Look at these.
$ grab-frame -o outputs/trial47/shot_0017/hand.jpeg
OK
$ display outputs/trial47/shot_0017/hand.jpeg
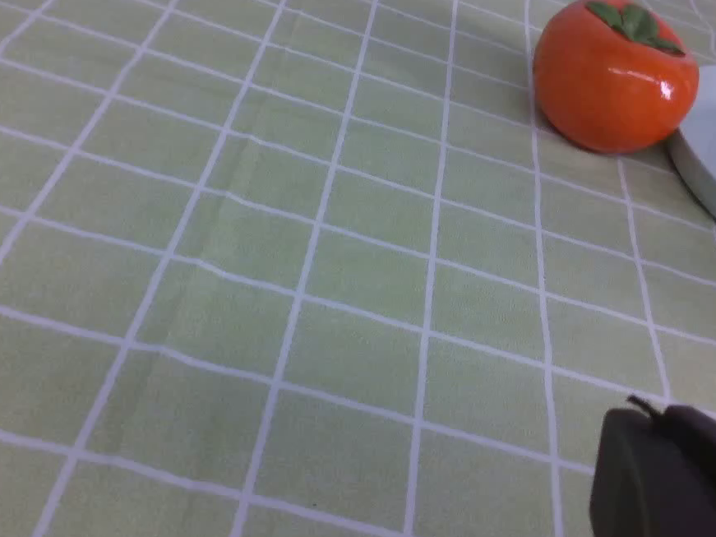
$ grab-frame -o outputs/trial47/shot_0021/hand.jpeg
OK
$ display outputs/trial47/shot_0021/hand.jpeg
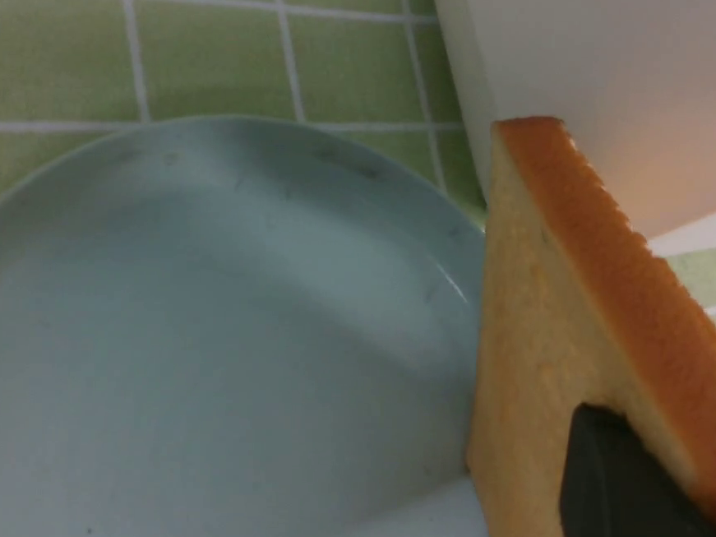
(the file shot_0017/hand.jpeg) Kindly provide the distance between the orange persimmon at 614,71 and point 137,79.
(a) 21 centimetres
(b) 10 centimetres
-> (a)
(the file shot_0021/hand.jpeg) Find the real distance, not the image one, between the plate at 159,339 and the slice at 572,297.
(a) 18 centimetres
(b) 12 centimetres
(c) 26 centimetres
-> (b)
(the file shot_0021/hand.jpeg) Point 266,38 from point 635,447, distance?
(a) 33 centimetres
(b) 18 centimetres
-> (b)
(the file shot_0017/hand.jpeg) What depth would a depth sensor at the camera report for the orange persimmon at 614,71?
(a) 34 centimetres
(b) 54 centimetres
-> (a)
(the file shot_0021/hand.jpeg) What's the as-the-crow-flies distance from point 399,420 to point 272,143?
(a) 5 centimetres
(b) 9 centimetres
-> (b)
